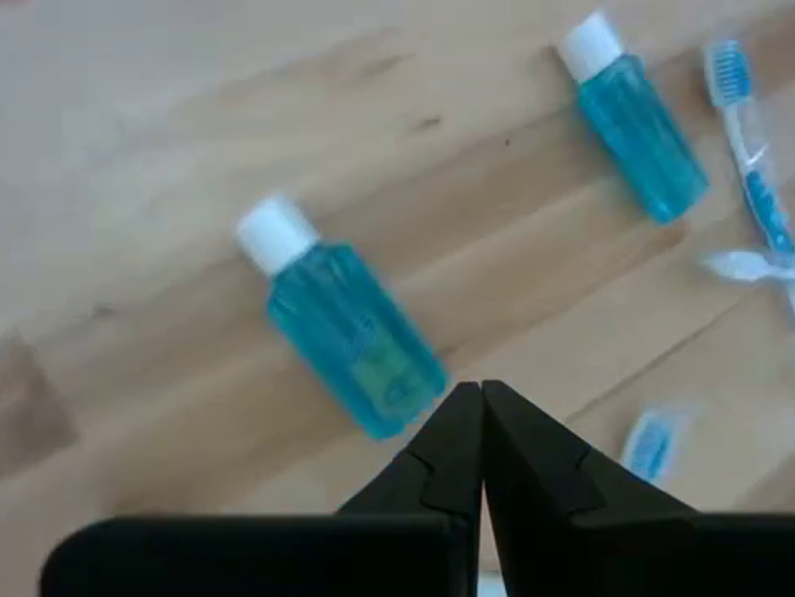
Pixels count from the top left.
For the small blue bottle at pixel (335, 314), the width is 0.036 metres.
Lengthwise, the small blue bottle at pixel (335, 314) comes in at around 0.089 metres.
